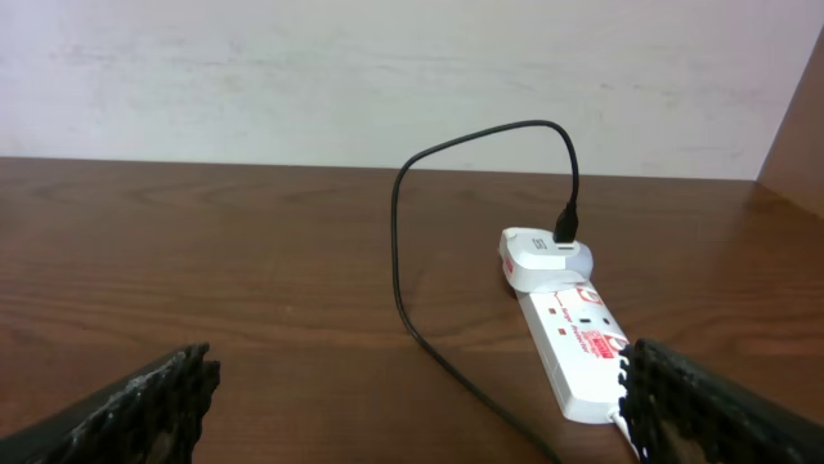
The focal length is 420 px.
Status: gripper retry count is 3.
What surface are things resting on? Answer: A brown wooden surface.
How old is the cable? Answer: I can't tell from the photo.
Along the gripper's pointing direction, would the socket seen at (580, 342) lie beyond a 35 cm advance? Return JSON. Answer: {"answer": false}
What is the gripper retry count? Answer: It is 3.
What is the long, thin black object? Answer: It's a cable with a plug on its end.
